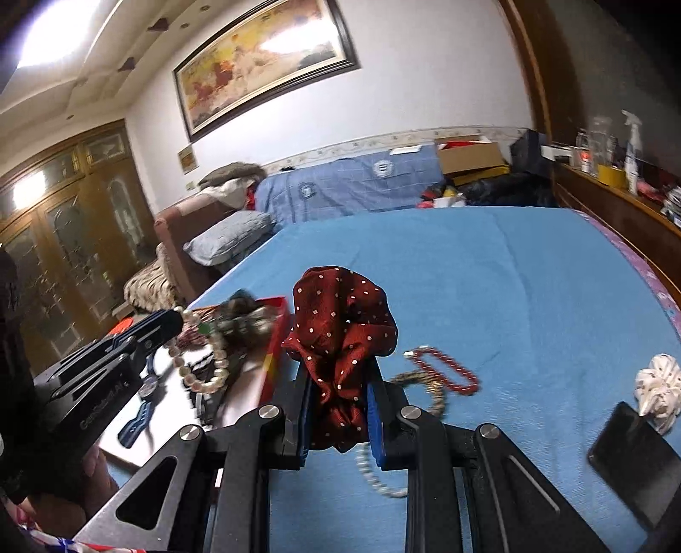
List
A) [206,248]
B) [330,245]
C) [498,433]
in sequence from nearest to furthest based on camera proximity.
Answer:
[498,433]
[330,245]
[206,248]

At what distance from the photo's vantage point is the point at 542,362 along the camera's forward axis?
0.629 feet

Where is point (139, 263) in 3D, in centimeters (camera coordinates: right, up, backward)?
(-277.1, 42.6, -292.6)

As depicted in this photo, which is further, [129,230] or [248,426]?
[129,230]

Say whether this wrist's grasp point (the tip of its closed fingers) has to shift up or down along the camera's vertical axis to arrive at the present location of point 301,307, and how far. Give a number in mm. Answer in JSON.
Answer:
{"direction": "up", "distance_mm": 31}

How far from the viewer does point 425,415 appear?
0.255ft

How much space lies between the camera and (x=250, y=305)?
32.8cm

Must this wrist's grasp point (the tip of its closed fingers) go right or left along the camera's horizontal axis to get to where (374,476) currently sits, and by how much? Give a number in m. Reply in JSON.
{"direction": "right", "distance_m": 0.028}

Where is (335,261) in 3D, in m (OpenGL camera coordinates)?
(-0.001, 0.059, -0.483)

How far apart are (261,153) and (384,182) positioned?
1231mm

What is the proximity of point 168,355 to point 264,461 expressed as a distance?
1.166 feet

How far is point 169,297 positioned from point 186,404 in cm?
206.9

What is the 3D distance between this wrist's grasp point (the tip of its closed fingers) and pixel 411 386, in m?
0.126

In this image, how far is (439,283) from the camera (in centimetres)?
34.7

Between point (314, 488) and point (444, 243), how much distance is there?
16.92 inches

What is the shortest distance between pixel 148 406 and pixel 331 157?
200.3 cm

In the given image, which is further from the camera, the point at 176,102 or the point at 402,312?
the point at 176,102

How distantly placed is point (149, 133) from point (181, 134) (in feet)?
2.527

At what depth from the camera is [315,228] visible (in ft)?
2.269

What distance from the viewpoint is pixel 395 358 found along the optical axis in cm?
25.8

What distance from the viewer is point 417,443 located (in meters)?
0.066

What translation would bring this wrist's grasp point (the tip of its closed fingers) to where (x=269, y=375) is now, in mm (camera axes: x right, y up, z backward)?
(-67, -45, -117)

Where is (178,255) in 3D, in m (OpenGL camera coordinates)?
(-1.106, 0.265, -1.585)

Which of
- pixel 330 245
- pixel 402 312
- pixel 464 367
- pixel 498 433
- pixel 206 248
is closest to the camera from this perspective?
pixel 498 433

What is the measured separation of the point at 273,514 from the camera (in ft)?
0.465

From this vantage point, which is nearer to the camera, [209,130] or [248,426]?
[248,426]

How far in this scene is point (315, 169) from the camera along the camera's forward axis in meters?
1.765
